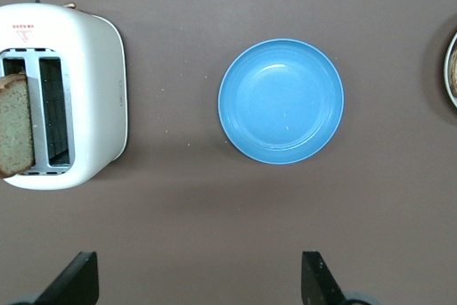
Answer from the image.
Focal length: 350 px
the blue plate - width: 197 mm
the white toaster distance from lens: 391 mm
